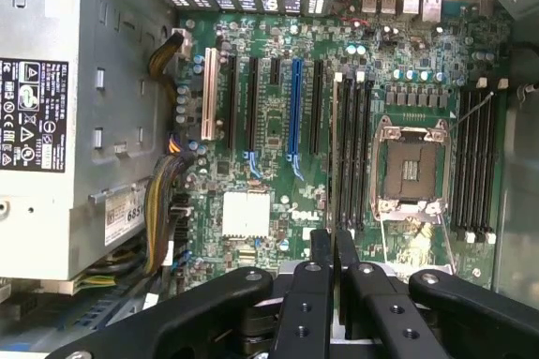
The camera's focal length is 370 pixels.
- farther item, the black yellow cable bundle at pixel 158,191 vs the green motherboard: green motherboard
